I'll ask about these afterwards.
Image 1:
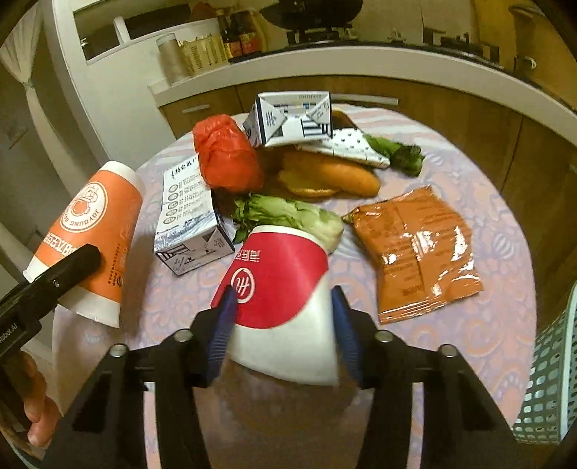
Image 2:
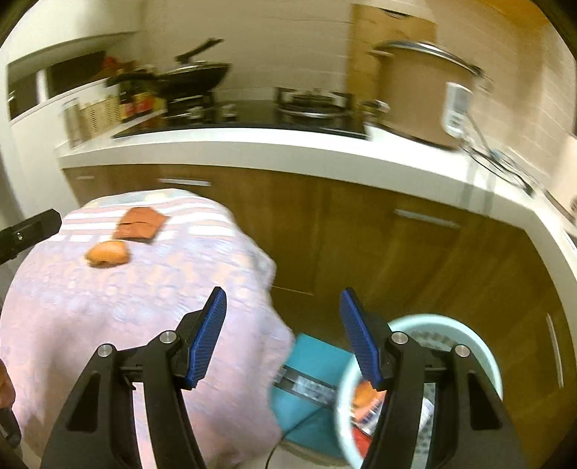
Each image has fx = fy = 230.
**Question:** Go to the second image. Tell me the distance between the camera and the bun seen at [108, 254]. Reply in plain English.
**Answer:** Roughly 26.8 cm from the viewpoint.

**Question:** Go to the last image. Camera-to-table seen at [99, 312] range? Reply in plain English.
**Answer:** Close to 22.0 cm.

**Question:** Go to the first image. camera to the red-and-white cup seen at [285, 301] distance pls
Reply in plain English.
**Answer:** 10.2 cm.

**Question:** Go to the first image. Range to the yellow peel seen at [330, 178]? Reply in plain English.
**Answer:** Depth: 18.2 cm.

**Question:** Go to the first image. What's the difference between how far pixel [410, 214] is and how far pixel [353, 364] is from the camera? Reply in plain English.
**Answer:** Depth difference is 6.8 cm.

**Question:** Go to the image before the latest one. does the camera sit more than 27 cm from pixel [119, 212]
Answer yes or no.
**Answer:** no

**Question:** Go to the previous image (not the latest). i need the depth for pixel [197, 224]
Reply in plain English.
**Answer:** I'd say 15.3 cm.

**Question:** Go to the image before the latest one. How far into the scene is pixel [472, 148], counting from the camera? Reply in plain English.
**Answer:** Roughly 27.9 cm from the viewpoint.

